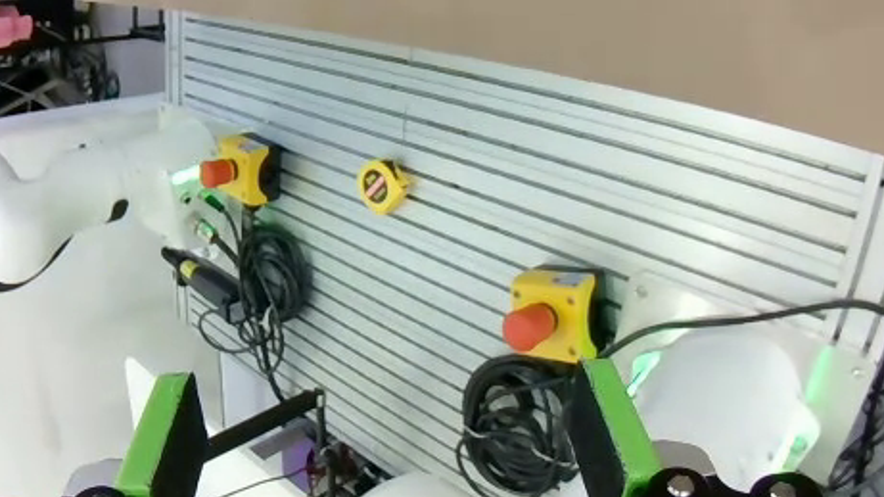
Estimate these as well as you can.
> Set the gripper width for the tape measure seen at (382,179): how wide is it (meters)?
0.062
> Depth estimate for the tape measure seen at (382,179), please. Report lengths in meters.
0.785
